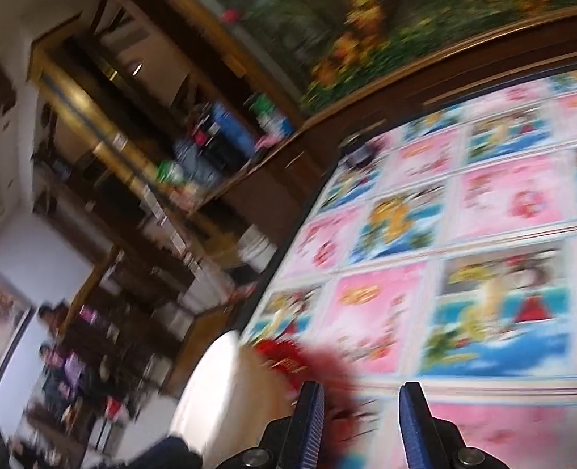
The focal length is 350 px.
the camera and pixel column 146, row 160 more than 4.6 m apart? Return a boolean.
false

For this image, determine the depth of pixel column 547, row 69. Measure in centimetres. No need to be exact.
around 46 cm

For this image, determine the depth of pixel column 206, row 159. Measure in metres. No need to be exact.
around 1.86 m

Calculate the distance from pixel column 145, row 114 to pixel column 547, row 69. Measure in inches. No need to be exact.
around 92 in

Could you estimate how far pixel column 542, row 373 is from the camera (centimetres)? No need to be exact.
around 17 cm

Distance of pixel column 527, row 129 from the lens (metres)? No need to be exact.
around 0.38 m

